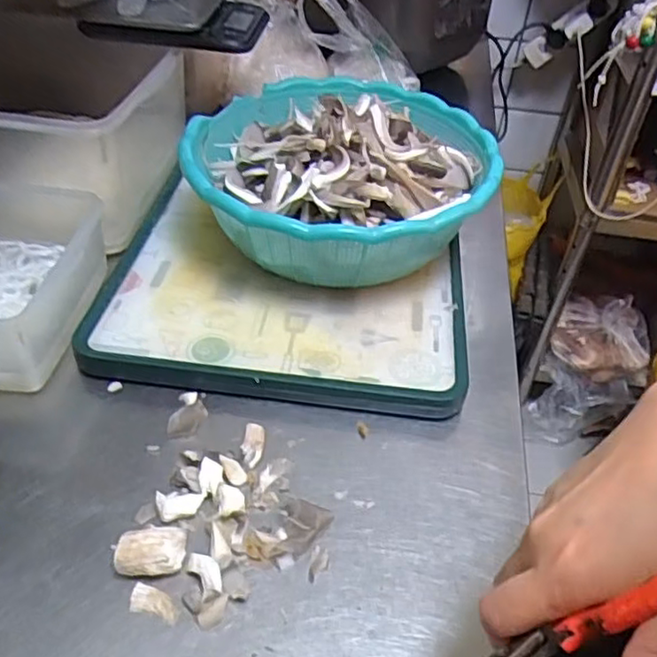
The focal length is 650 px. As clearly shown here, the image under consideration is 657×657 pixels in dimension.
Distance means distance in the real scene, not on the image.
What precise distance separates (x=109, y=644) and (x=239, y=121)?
545mm

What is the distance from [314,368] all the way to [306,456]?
0.257ft

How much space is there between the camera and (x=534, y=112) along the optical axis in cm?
150.9

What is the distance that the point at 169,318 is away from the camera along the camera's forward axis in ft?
1.98

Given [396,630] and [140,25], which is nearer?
[396,630]

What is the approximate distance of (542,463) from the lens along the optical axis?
5.090 feet

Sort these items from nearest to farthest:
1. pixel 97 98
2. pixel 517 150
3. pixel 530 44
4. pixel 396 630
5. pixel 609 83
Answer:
1. pixel 396 630
2. pixel 97 98
3. pixel 609 83
4. pixel 530 44
5. pixel 517 150

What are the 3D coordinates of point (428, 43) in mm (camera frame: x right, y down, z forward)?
(160, -453, 1035)

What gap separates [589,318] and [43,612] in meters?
1.30

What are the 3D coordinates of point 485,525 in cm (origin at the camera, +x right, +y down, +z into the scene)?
(11.7, 14.6, 48.3)

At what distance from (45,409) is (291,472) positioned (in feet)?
0.73

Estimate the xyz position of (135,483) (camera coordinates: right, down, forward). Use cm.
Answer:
(-14.6, 11.7, 49.0)

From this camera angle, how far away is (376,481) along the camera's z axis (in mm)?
508

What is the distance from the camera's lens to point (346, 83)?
74.2 centimetres

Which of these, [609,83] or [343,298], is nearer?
[343,298]

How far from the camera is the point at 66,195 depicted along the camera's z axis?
0.63m

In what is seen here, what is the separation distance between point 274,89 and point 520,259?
0.81m

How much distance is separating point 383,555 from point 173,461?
0.17 metres

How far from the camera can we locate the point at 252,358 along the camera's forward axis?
1.860 feet

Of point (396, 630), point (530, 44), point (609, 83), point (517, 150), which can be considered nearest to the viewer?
point (396, 630)

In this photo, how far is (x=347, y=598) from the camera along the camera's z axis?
43.7 cm

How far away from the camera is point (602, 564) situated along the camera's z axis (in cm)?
26.5

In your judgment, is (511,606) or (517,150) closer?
(511,606)
